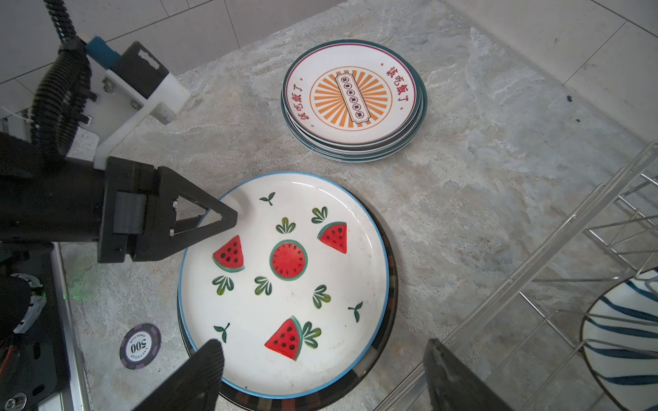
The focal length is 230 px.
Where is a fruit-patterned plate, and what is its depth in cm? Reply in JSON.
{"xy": [284, 287], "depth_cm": 24.5}
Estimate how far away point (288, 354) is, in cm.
22.1
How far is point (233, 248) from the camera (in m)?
0.26
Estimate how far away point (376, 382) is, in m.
0.22
